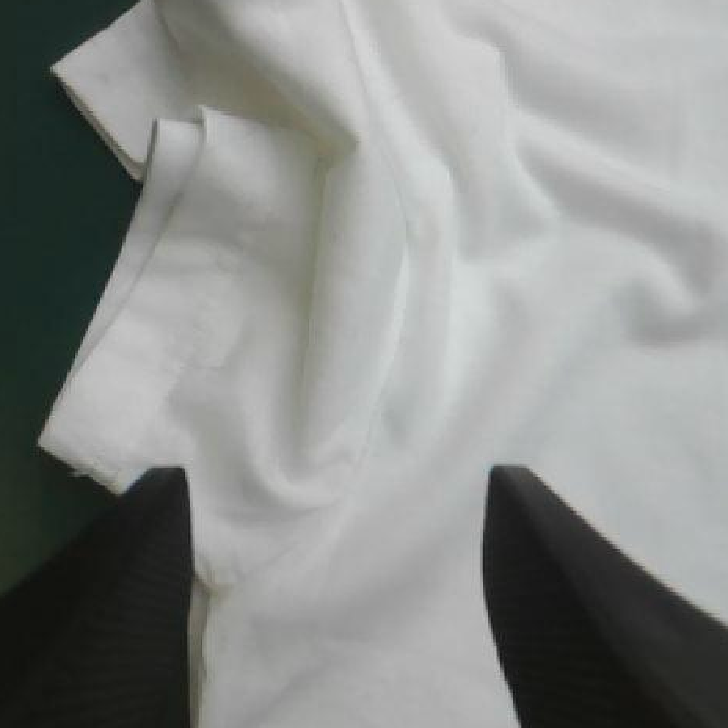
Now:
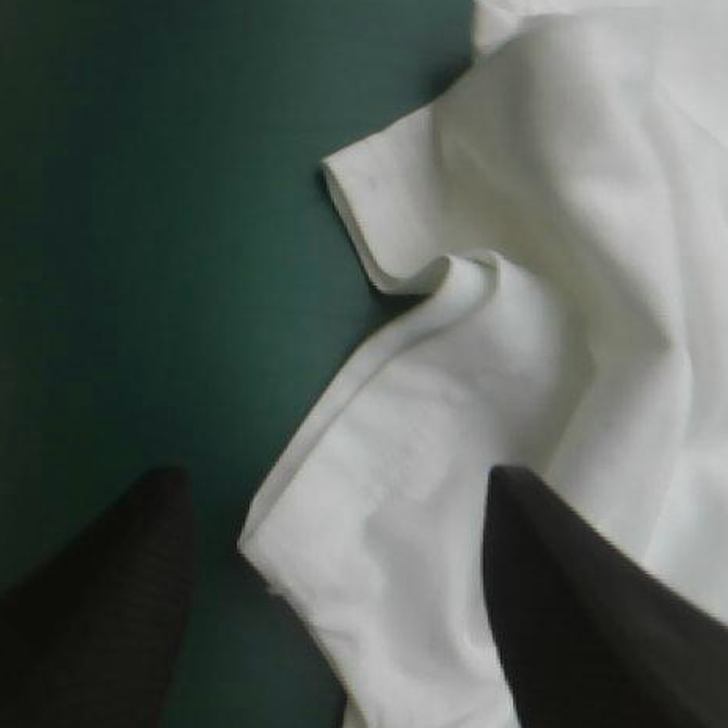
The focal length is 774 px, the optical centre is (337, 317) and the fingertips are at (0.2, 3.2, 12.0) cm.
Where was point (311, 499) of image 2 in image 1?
[103, 386]
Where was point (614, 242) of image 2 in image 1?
[285, 58]
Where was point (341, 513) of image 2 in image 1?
[139, 393]
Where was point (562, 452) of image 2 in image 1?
[317, 280]
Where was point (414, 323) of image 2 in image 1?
[155, 196]
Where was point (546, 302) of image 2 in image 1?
[279, 147]
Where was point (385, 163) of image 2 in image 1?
[115, 58]
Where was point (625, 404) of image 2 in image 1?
[347, 214]
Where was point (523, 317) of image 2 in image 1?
[247, 161]
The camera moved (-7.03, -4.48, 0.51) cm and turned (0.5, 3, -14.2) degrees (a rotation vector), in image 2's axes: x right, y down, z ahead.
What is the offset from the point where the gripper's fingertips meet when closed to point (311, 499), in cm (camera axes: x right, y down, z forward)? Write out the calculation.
Match in image 1: (103, 386)
Lens distortion: small
Corrected for the turn = (103, 386) rotated by (-0.5, -3, 14.2) degrees = (47, 328)
Shift in x = 47 - 311 = -264 px
Pixels from centre = 47 - 337 = -290 px
Depth = (focal length * move right - pixels from centre * move ahead) / shift = (774 * (-7.03) - (-290) * 0.51) / (-264) = (-5441.22 - (-147.9)) / (-264) = -5293.32 / (-264) = 20.1 cm
Right of the camera = (x - centre x) * depth / focal length = (311 - 337) * 20.1 / 774 = -0.7 cm
Down from the camera = (y - centre y) * depth / focal length = (499 - 317) * 20.1 / 774 = 4.7 cm
From the fingertips = (right, down, depth) - fingertips = (-0.7, 4.7, 20.1) - (0.2, 3.2, 12.0) = (-0.9, 1.5, 8.1) cm
If I closed now, would that point be between the fingertips? no
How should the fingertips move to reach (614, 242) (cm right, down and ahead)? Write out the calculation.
Match in image 1: (285, 58)
Lens distortion: small
Corrected for the turn = (285, 58) rotated by (-0.5, -3, 14.2) degrees = (309, 55)
Shift in x = 309 - 614 = -305 px
Pixels from centre = 309 - 337 = -28 px
Depth = (focal length * move right - pixels from centre * move ahead) / shift = (774 * (-7.03) - (-28) * 0.51) / (-305) = (-5441.22 - (-14.28)) / (-305) = -5426.94 / (-305) = 17.8 cm
Right of the camera = (x - centre x) * depth / focal length = (614 - 337) * 17.8 / 774 = 6.4 cm
Down from the camera = (y - centre y) * depth / focal length = (242 - 317) * 17.8 / 774 = -1.7 cm
From the fingertips = (right, down, depth) - fingertips = (6.4, -1.7, 17.8) - (0.2, 3.2, 12.0) = (6.2, -4.9, 5.8) cm
If I closed now, would that point be between the fingertips? no
